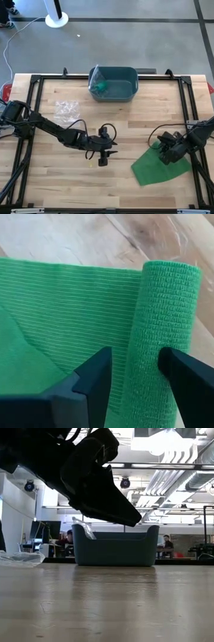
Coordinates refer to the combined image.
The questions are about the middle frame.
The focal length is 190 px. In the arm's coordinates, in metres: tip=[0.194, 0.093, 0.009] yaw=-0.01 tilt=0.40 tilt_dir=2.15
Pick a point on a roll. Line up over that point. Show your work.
Roll: pixel (158, 338)
Spot straight below the gripper: (141, 354)
Gap right in the picture ≈ 0.010 m
Gap up in the picture ≈ 0.009 m
Picture right, in the arm's axes = (cos(yaw), sin(yaw)) = (cos(-0.01), sin(-0.01)) = (1.000, -0.010)
Picture up, in the arm's axes = (-sin(yaw), cos(yaw)) = (0.010, 1.000)
Move = gap right * picture right + gap up * picture up = 0.010 * (1.000, -0.010) + 0.009 * (0.010, 1.000) = (0.010, 0.009) m
Goal = tip + move = (0.194, 0.093) + (0.010, 0.009) = (0.204, 0.102) m
Distance to move = sqrt(0.010^2 + 0.009^2) = 0.013 m
Lined up before moving (within 0.02 m)? 0.013 < 0.02, so yes
